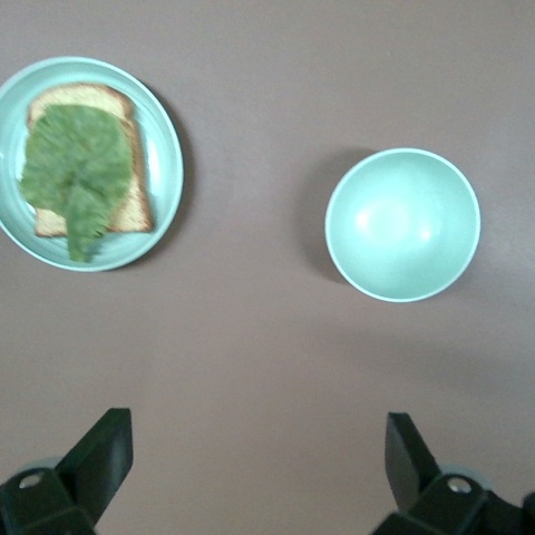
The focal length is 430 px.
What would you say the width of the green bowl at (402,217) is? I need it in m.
~0.135m
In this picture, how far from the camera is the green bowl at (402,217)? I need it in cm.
~41.9cm
